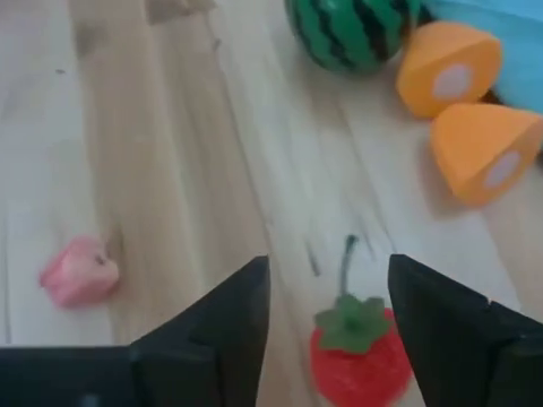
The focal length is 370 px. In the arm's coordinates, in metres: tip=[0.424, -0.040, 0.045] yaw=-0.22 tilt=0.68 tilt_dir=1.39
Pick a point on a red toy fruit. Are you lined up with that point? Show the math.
Red toy fruit: pixel (360, 362)
Spot straight below the gripper: (322, 287)
Offset right in the image ≈ 0.010 m
Offset up in the image ≈ -0.027 m
Image right, in the arm's axes = (cos(yaw), sin(yaw)) = (cos(-0.22), sin(-0.22)) = (0.976, -0.218)
Image up, in the arm's axes = (-sin(yaw), cos(yaw)) = (0.218, 0.976)
Move = offset right × image right + offset up × image up = 0.010 × (0.976, -0.218) + (-0.027) × (0.218, 0.976) = (0.004, -0.029) m
Target = tip + move = (0.424, -0.040) + (0.004, -0.029) = (0.428, -0.069) m
Distance to move = √(0.004² + (-0.029)²) = 0.029 m
Lined up (within 0.02 m)? 0.029 ≥ 0.02, so no
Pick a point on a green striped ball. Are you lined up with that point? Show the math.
Green striped ball: pixel (351, 32)
Spot straight below the gripper: (322, 287)
Offset right in the image ≈ 0.013 m
Offset up in the image ≈ 0.103 m
Image right, in the arm's axes = (cos(yaw), sin(yaw)) = (cos(-0.22), sin(-0.22)) = (0.976, -0.218)
Image up, in the arm's axes = (-sin(yaw), cos(yaw)) = (0.218, 0.976)
Move = offset right × image right + offset up × image up = 0.013 × (0.976, -0.218) + 0.103 × (0.218, 0.976) = (0.035, 0.098) m
Target = tip + move = (0.424, -0.040) + (0.035, 0.098) = (0.459, 0.058) m
Distance to move = √(0.035² + 0.098²) = 0.104 m
Lined up (within 0.02 m)? 0.104 ≥ 0.02, so no
